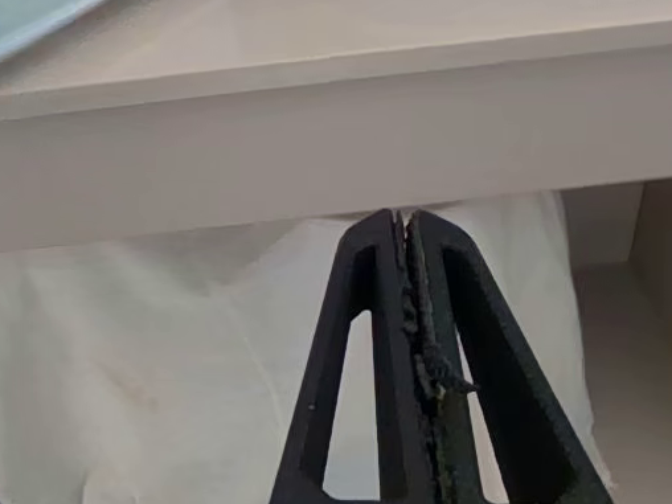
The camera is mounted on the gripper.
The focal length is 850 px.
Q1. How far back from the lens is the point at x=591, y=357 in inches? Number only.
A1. 35.4

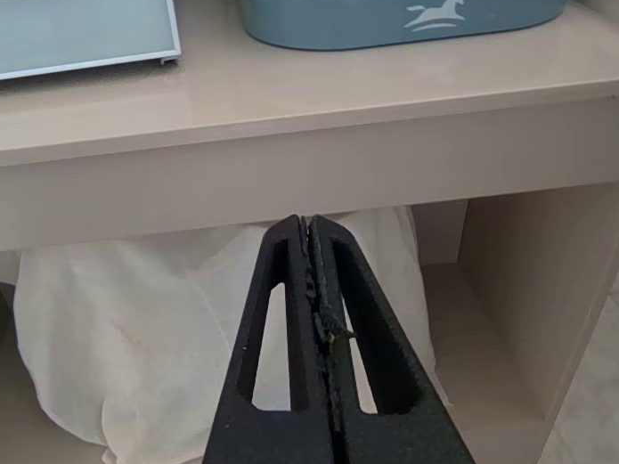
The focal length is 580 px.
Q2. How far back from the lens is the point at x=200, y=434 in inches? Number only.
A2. 29.0

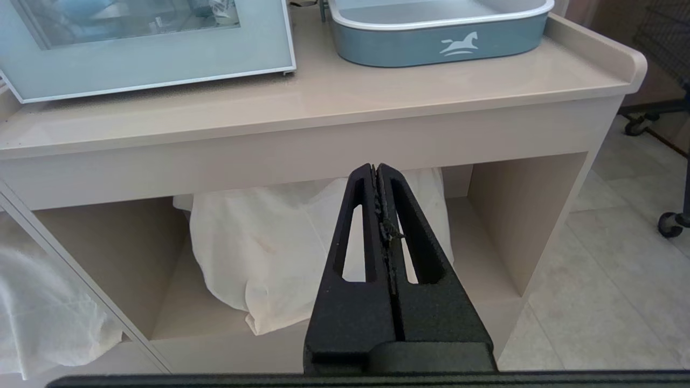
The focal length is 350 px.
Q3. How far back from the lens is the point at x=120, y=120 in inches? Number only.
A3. 17.5

